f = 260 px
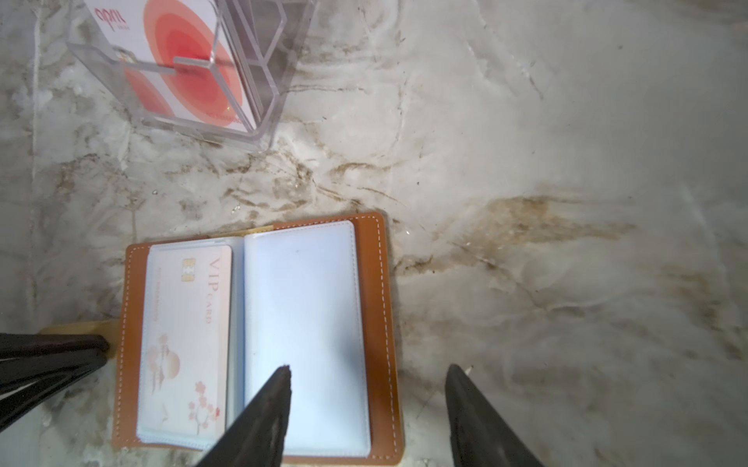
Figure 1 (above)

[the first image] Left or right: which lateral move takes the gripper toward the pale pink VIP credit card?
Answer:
left
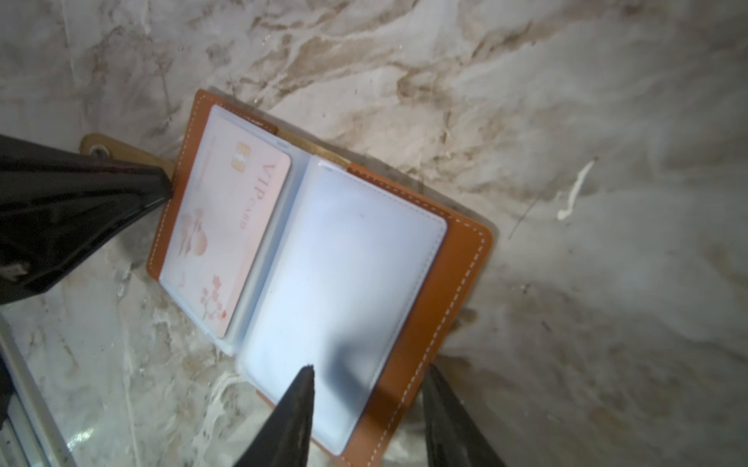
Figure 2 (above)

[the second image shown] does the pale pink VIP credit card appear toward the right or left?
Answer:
left
